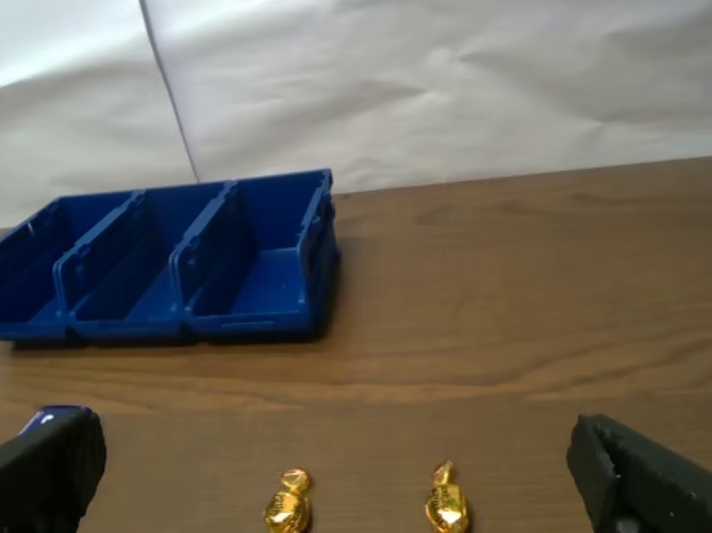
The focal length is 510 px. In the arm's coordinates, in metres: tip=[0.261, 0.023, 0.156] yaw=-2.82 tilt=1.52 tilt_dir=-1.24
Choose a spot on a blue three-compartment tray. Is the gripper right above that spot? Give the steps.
Blue three-compartment tray: pixel (185, 261)
Spot straight below the gripper: below the image
Gap right in the image ≈ -0.140 m
Gap up in the image ≈ 0.251 m
Image right, in the arm's axes = (cos(yaw), sin(yaw)) = (cos(-2.82), sin(-2.82)) = (-0.949, -0.316)
Image up, in the arm's axes = (-sin(yaw), cos(yaw)) = (0.316, -0.949)
Move = gap right · image right + gap up · image up = -0.140 · (-0.949, -0.316) + 0.251 · (0.316, -0.949) = (0.212, -0.194) m
Goal = tip + move = (0.261, 0.023) + (0.212, -0.194) = (0.473, -0.171) m
Length of the move = √(0.212² + (-0.194)²) = 0.287 m
Lined up (within 0.02 m)? 0.287 ≥ 0.02, so no
